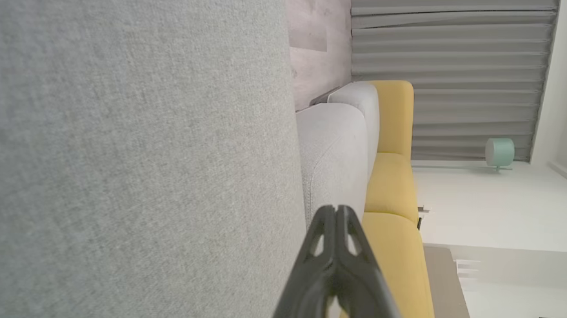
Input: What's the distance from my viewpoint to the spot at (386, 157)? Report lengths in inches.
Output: About 102.5 in.
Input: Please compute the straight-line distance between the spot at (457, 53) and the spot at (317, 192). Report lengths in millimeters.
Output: About 3244 mm.
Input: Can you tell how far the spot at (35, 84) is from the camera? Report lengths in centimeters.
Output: About 11.7 cm.
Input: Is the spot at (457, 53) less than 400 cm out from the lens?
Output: Yes.
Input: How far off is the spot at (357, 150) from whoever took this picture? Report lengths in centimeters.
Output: About 111.9 cm.
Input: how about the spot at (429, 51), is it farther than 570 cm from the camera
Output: No.
